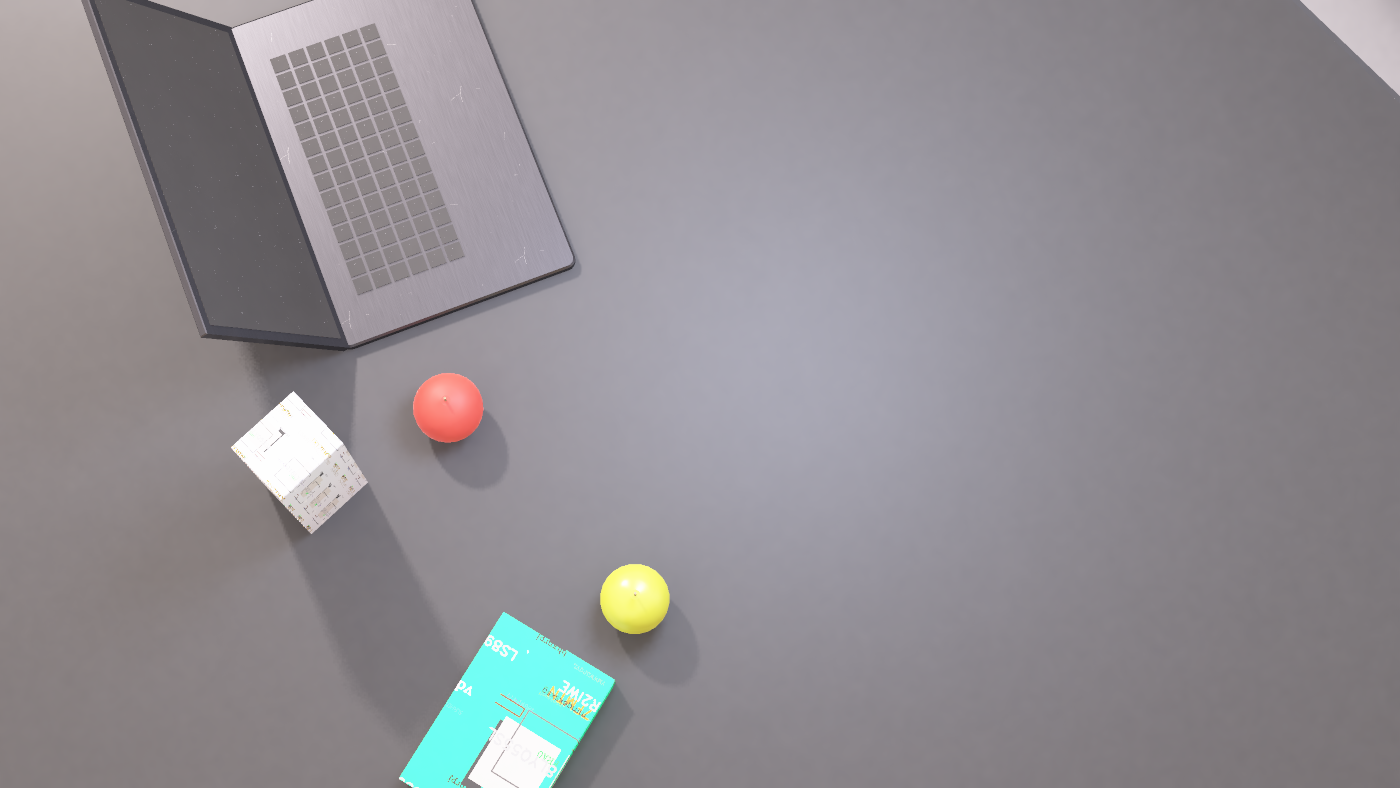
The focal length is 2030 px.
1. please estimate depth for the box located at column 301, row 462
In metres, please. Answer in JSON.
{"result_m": 1.77}
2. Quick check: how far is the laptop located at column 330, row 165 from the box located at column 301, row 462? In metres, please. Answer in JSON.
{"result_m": 0.37}
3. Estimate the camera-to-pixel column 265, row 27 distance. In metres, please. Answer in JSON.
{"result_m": 2.05}
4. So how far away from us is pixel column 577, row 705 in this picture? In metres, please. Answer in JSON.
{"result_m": 1.89}
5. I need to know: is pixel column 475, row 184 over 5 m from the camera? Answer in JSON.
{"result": false}
